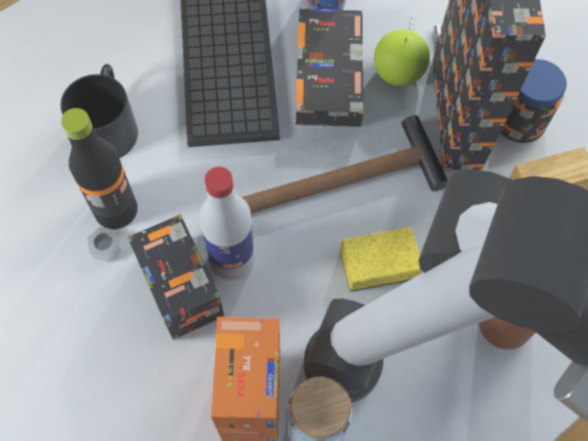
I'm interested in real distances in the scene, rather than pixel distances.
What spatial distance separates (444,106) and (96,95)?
48.4 cm

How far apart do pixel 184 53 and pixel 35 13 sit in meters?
0.25

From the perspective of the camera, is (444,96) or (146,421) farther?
(444,96)

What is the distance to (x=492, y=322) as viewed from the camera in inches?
38.09

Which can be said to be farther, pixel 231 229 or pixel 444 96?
pixel 444 96

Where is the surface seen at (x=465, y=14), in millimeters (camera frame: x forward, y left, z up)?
(971, -208, 251)

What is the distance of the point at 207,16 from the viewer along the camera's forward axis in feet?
3.94

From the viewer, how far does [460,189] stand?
2.137 ft

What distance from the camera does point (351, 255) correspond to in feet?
3.35

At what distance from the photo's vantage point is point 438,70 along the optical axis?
1.14m

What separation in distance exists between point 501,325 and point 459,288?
1.253ft

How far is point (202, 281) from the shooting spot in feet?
3.16

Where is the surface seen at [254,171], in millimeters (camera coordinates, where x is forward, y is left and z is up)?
(1112, 56, 68)

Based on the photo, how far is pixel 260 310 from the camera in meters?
1.03

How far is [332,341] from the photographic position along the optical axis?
2.881ft

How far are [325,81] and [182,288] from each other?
0.37 meters
